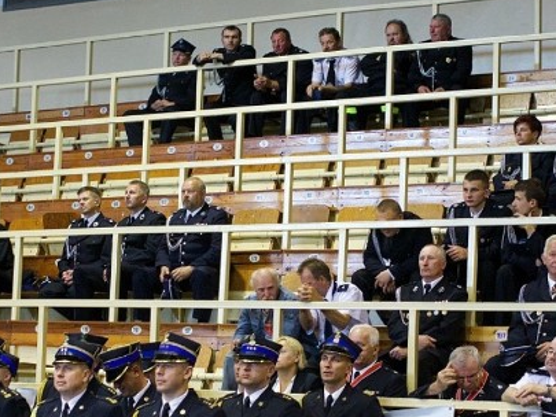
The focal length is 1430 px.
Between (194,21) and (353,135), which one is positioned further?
(194,21)

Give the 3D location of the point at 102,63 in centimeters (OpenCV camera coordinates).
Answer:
(-209, -172, 1715)

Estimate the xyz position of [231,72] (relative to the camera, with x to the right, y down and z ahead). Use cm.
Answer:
(-45, -131, 1381)

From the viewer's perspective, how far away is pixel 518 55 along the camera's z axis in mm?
14272

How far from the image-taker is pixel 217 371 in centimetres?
896

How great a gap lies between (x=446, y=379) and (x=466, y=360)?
0.15 meters

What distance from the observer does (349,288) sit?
8.82 metres

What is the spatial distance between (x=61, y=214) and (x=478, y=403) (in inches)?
212

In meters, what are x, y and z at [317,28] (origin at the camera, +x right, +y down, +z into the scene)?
(0.43, -1.96, 15.68)

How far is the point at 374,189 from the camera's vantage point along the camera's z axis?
11026 mm

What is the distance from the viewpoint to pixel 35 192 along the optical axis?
13638 millimetres

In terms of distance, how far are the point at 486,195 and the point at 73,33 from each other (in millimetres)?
8966

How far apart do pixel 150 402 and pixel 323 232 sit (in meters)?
3.14

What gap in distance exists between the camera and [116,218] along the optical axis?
11.9 m

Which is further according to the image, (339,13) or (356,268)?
(339,13)

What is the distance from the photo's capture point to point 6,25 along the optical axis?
17.9 metres

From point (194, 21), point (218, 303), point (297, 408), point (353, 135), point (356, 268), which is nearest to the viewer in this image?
point (297, 408)

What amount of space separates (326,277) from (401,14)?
7239 mm

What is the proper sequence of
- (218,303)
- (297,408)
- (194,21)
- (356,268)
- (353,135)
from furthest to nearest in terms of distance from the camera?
(194,21) > (353,135) > (356,268) > (218,303) > (297,408)

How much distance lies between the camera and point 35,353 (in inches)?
381

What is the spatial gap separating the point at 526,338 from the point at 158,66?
9532mm

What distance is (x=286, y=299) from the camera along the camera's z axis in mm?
8811

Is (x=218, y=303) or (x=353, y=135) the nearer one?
(x=218, y=303)
